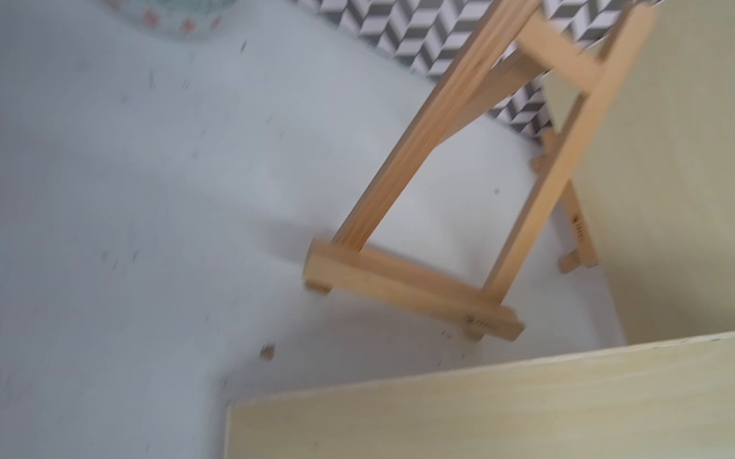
Query: Give me the range from the camera to point <496, 10>. Measure in inches.
Result: 8.5
Query: need distance point <709, 190> to point <129, 8>
Measure in inches.
Result: 22.7
Query: how far point <496, 10> from point <38, 187>
Measure in inches.
Result: 12.1
Query: Give me the range from the camera to point <222, 382>. Measure in inches.
Result: 10.4
